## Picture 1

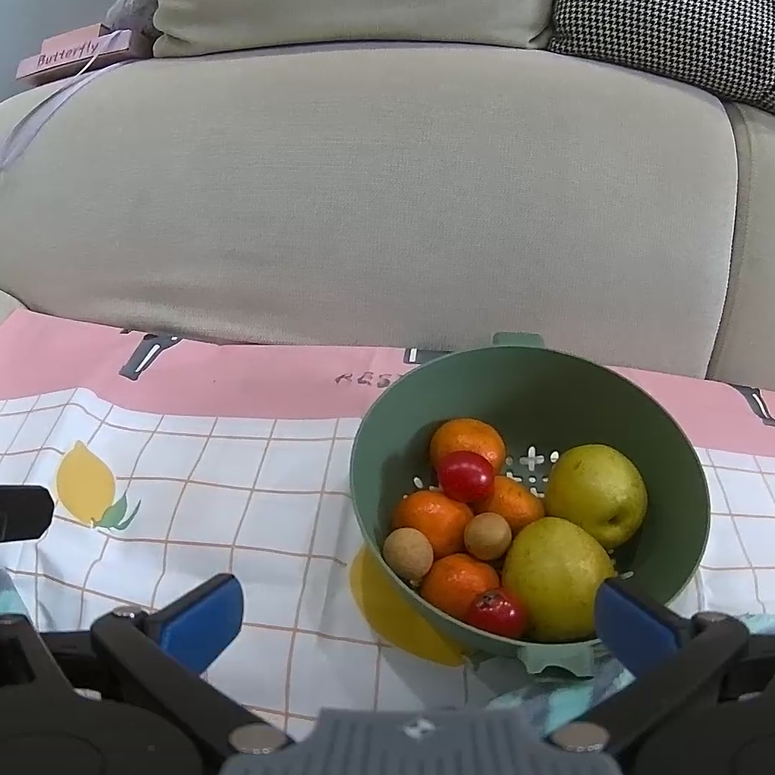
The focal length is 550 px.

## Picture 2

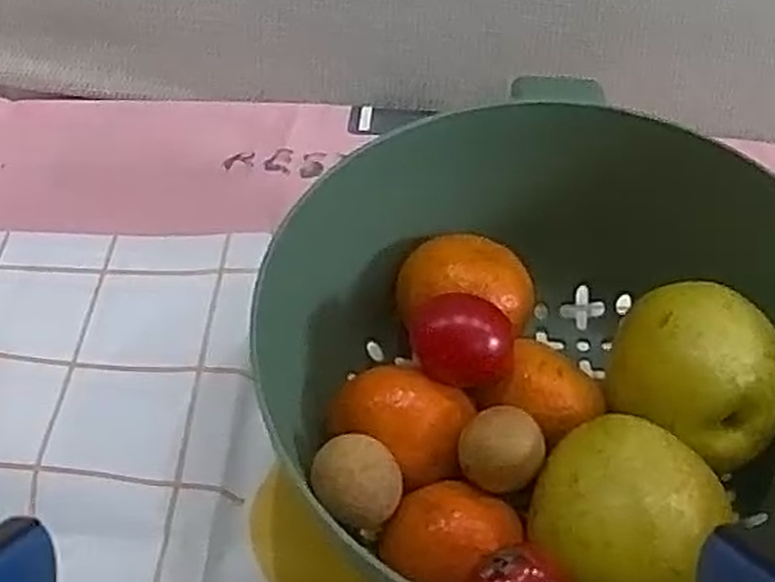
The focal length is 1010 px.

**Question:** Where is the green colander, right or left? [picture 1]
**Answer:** right

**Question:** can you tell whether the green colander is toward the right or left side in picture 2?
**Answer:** right

